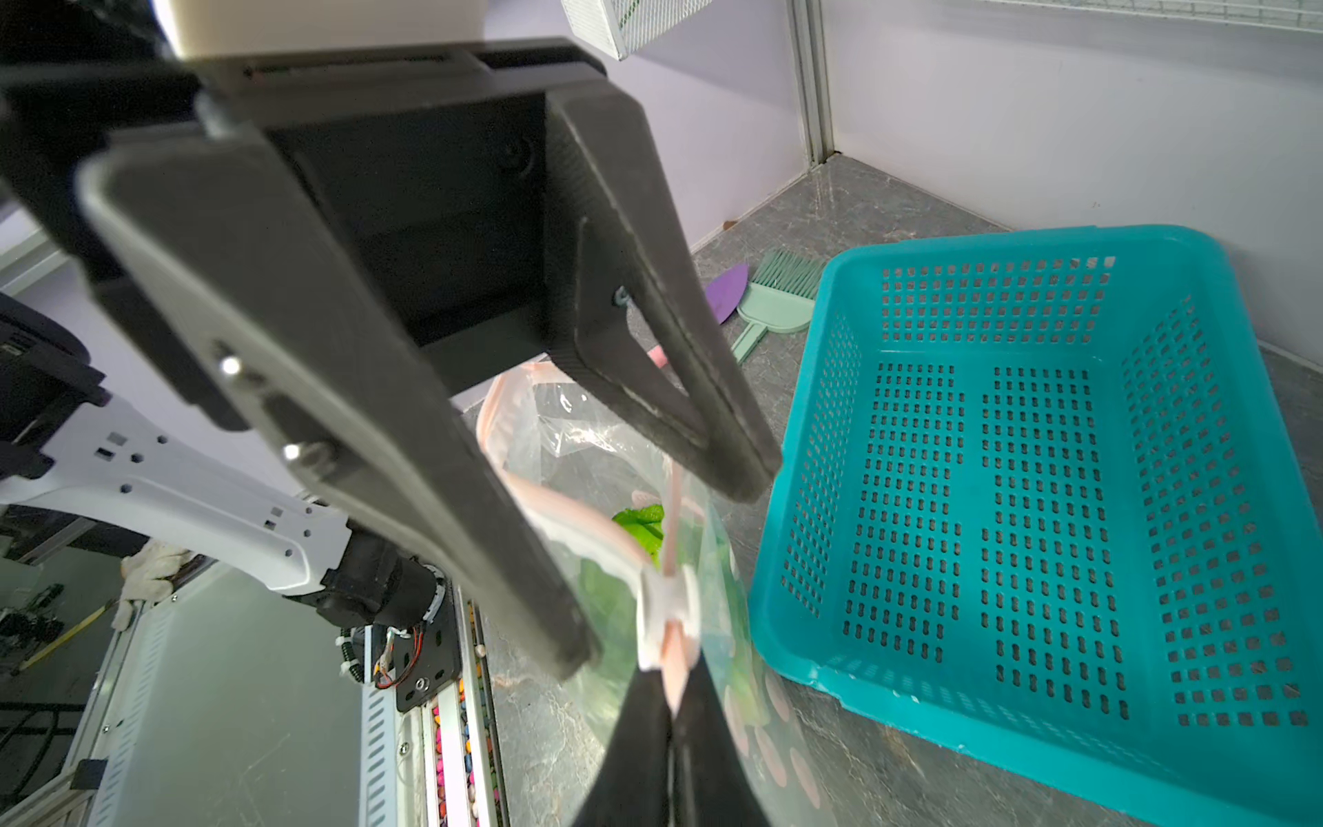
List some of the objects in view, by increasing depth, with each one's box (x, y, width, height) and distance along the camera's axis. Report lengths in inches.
1. teal plastic basket: [750, 226, 573, 600], 14.1 in
2. green dustpan brush: [732, 249, 93, 114], 23.1 in

